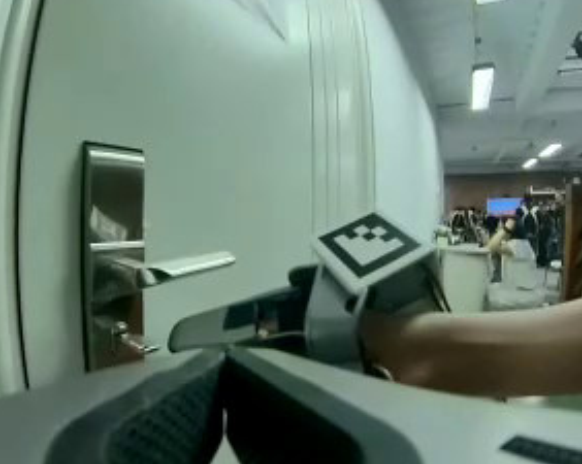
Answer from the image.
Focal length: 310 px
Going by depth from the camera, is the surface at [60, 83] the nearer one relative to the surface at [287, 106]? (Y/N) -> Y
depth of the surface at [195, 149]
Give it in inches. -> 15.2 inches
which is nearer, the surface at [225, 60] or the surface at [384, 186] -> the surface at [225, 60]
hey which is further back, the surface at [279, 73] or the surface at [397, 147] -> the surface at [397, 147]
Estimate the true distance between the surface at [397, 147] and the surface at [279, 73]. Give it in inches. -> 40.6 inches
The surface at [225, 60] is how far from the surface at [287, 106]? Give it in inches. -> 7.3 inches
Find the real distance, not the image one, between the surface at [195, 149] and the surface at [384, 186]. Give it in inches. -> 38.5 inches
